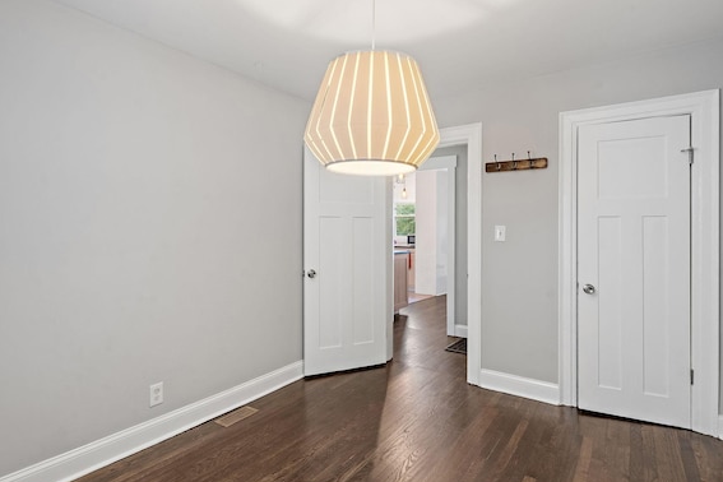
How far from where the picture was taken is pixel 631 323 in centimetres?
286

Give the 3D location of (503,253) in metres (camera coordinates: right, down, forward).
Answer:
(1.11, 0.09, 3.32)

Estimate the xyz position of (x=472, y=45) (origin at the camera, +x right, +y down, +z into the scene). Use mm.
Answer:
(690, -1225, 2629)

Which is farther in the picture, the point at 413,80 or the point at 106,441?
the point at 106,441

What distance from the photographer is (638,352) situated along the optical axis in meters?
2.85

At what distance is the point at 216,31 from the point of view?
7.83 feet

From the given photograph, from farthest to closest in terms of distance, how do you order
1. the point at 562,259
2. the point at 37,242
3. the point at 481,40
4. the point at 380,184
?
the point at 380,184, the point at 562,259, the point at 481,40, the point at 37,242

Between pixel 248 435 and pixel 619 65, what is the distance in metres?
3.42

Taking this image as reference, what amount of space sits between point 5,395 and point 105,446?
596 millimetres

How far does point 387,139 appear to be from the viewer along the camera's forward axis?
1.34 m

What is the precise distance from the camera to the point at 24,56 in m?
1.91

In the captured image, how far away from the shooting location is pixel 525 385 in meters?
3.21

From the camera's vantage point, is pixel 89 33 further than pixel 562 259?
No

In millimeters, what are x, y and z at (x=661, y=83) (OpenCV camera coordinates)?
(1919, -1012, 2746)

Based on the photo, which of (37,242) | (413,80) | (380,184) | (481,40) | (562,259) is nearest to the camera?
(413,80)

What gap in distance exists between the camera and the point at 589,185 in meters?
2.96

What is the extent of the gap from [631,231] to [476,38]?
5.35 feet

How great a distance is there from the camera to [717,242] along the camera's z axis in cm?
260

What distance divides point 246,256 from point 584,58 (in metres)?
2.72

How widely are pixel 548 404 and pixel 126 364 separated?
2848 millimetres

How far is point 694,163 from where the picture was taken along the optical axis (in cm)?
266

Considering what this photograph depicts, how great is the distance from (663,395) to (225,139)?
134 inches

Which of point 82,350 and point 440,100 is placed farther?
point 440,100
